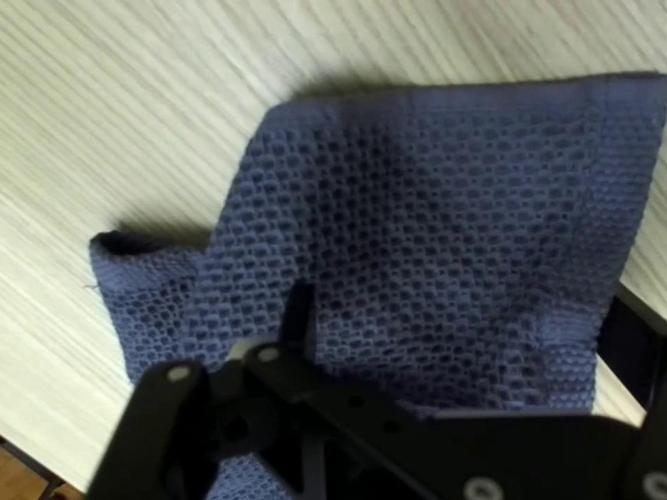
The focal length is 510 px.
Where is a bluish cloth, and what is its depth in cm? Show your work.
Location: (442, 229)
Edge pixels: (89, 249), (633, 242)
Size in pixels = √((633 − 89)² + (249 − 242)²) = 544 px
Physical size ≈ 18.9 cm
Depth = focal length × physical size / size in pixels = 510 × 18.9 / 544 = 17.7 cm
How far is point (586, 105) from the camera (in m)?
0.145
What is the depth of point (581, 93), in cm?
14.4
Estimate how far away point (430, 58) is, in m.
0.151
